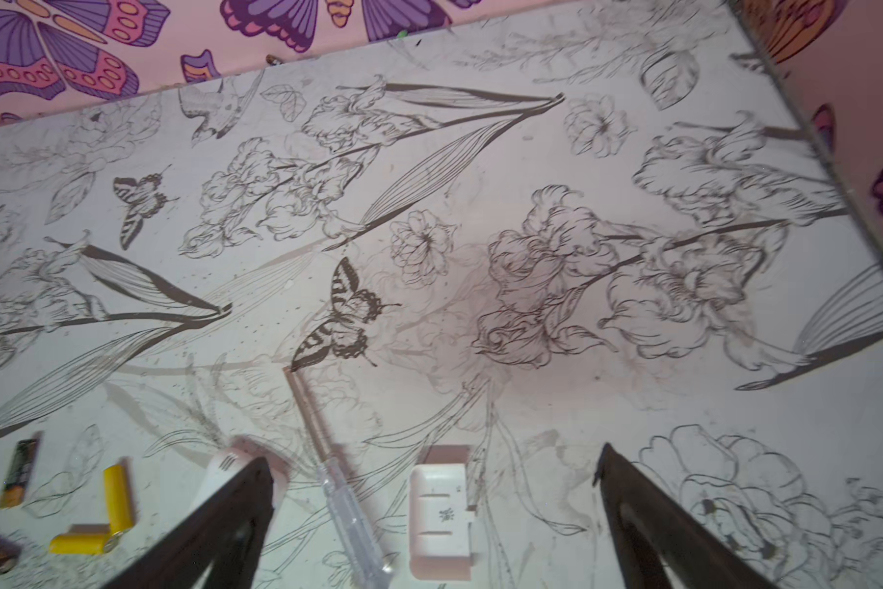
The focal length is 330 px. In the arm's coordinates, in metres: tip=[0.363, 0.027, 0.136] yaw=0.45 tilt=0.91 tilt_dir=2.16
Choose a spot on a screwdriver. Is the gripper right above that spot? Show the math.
Screwdriver: pixel (362, 548)
Spot straight below the gripper: (465, 460)
Offset right in the image ≈ -0.065 m
Offset up in the image ≈ -0.045 m
Image right, in the arm's axes = (cos(yaw), sin(yaw)) = (cos(0.45), sin(0.45)) = (0.900, 0.435)
Image up, in the arm's axes = (-sin(yaw), cos(yaw)) = (-0.435, 0.900)
Move = offset right · image right + offset up · image up = -0.065 · (0.900, 0.435) + (-0.045) · (-0.435, 0.900) = (-0.039, -0.069) m
Goal = tip + move = (0.363, 0.027) + (-0.039, -0.069) = (0.324, -0.042) m
Distance to move = √((-0.039)² + (-0.069)²) = 0.079 m
Lined up (within 0.02 m)? 0.079 ≥ 0.02, so no
